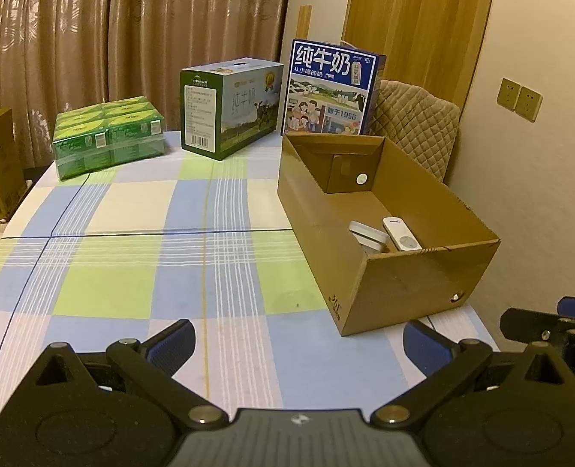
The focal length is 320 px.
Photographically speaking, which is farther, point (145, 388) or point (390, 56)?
point (390, 56)

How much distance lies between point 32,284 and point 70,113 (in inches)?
20.60

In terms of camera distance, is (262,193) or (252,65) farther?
(252,65)

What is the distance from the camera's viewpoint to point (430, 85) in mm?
880

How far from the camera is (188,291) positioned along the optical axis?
0.41 metres

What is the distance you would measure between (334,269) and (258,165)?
413 mm

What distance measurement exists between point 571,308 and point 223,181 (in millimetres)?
610

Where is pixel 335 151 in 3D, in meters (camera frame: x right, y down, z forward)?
(0.088, -0.155, 0.586)

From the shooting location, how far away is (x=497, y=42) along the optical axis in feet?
2.42

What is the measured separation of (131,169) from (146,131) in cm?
9.2

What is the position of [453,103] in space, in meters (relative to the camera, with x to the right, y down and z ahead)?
(0.540, -0.433, 0.891)

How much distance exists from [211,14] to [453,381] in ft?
5.51

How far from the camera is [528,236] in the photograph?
0.74 m

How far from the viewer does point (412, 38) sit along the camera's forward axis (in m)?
0.77

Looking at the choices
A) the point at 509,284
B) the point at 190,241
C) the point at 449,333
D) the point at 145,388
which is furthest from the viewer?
the point at 509,284

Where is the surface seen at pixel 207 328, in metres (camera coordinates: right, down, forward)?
(-0.096, 0.113, 0.363)

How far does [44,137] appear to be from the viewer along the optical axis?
1379 mm

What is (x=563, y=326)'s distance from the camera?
11.2 cm

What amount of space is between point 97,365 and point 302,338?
1.018 ft

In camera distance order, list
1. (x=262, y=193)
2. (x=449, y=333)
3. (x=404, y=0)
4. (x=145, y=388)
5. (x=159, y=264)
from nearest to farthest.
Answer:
(x=145, y=388), (x=449, y=333), (x=159, y=264), (x=262, y=193), (x=404, y=0)

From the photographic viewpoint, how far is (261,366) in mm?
331

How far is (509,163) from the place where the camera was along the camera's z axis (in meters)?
0.80

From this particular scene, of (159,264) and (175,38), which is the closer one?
(159,264)
